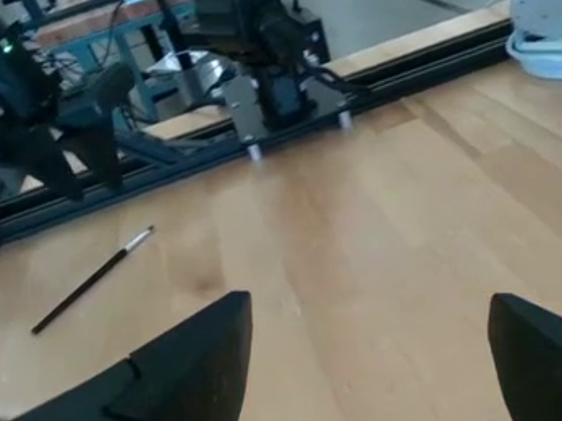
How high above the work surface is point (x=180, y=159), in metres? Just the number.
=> 0.02
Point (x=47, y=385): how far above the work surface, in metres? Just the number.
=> 0.00
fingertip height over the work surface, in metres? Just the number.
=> 0.18
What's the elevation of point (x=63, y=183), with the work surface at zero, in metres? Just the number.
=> 0.08
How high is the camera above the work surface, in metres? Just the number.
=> 0.26
